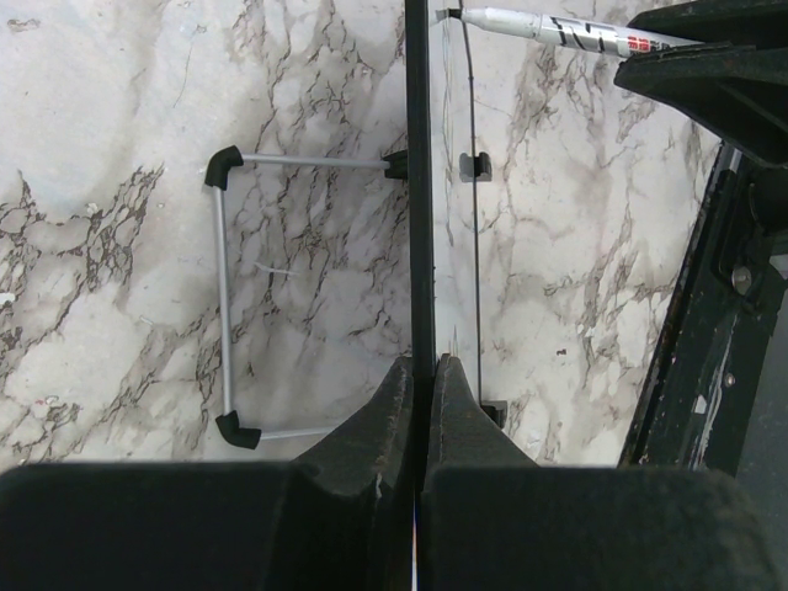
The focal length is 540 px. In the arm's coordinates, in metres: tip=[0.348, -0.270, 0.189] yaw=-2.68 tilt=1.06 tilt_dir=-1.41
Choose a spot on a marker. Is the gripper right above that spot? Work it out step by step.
Marker: pixel (621, 42)
Where the gripper would land: (294, 365)
Gap right in the image ≈ 0.076 m
Gap up in the image ≈ 0.120 m
Image right, in the arm's axes = (cos(yaw), sin(yaw)) = (cos(-2.68), sin(-2.68)) = (-0.895, -0.445)
Image up, in the arm's axes = (-sin(yaw), cos(yaw)) = (0.445, -0.895)
Move = gap right × image right + gap up × image up = 0.076 × (-0.895, -0.445) + 0.120 × (0.445, -0.895) = (-0.015, -0.141) m
Target = tip + move = (0.348, -0.270) + (-0.015, -0.141) = (0.333, -0.411) m
Distance to move = √((-0.015)² + (-0.141)²) = 0.142 m
Lined up (within 0.02 m)? 0.142 ≥ 0.02, so no
